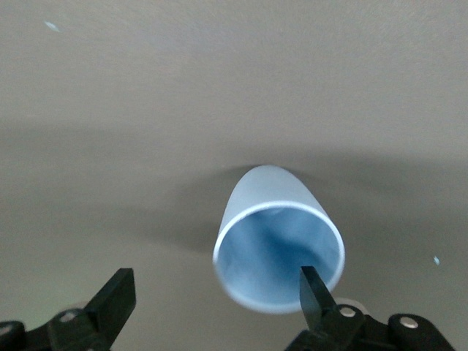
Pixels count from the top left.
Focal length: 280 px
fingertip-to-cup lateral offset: Right 2.8 centimetres
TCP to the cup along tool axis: 3.3 centimetres
